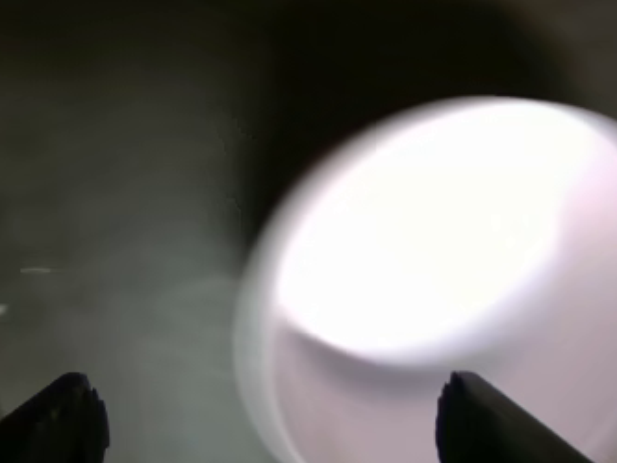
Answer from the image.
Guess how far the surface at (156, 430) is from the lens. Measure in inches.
Approximately 7.9in.
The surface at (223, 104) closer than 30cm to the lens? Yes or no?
Yes.
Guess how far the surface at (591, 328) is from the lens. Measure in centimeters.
Approximately 22.2cm.
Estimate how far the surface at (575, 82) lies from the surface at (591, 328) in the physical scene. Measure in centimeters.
Approximately 8.7cm.
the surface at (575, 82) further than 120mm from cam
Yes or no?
Yes.
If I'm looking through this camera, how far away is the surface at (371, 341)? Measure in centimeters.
Approximately 20.8cm.
